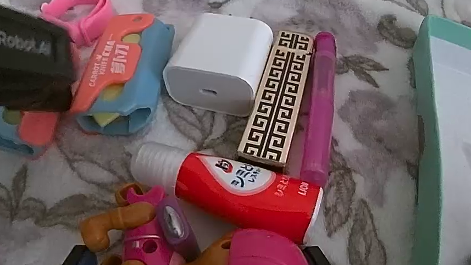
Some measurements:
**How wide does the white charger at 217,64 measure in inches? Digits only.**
1.6

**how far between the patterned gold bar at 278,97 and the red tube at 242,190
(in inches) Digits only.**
2.0

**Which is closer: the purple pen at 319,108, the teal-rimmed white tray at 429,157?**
teal-rimmed white tray

